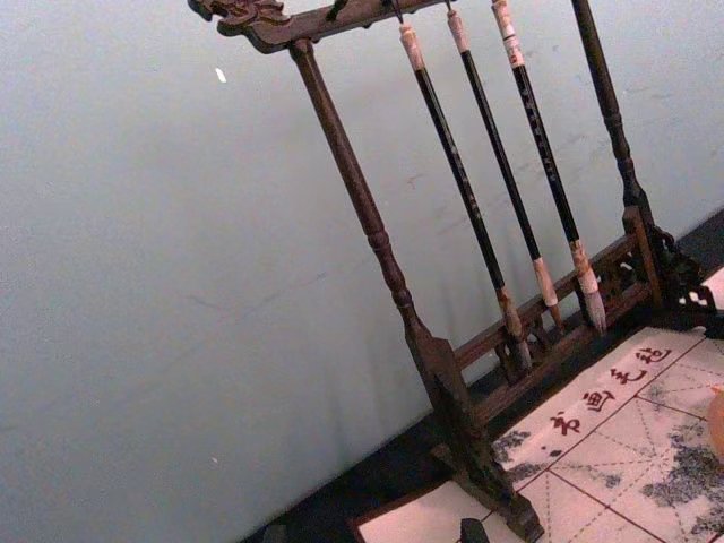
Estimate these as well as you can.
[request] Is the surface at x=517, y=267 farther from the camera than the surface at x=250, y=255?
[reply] Yes.
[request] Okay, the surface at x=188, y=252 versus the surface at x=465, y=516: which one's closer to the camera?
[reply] The surface at x=465, y=516.
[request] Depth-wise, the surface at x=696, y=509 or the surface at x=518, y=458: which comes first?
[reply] The surface at x=696, y=509.
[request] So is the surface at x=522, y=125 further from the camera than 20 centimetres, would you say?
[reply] Yes.
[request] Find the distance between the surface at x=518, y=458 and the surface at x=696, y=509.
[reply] 8.9 centimetres.
